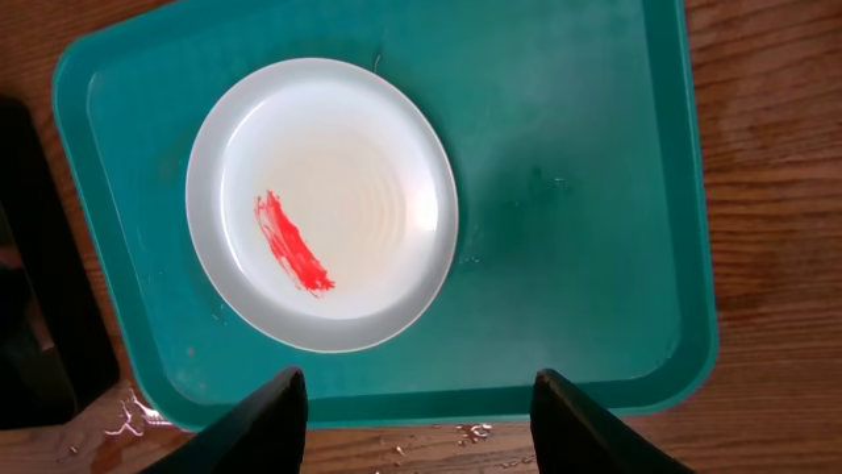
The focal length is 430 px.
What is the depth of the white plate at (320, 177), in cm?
27.8
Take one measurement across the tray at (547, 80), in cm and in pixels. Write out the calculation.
True size: about 41.4 cm
Opposite edges: (88, 219), (702, 198)
Size in the image = sqrt((702 - 88)^2 + (219 - 198)^2) = 614 px
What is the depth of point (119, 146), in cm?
32.0
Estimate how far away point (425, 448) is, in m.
0.307
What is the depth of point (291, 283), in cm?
30.2
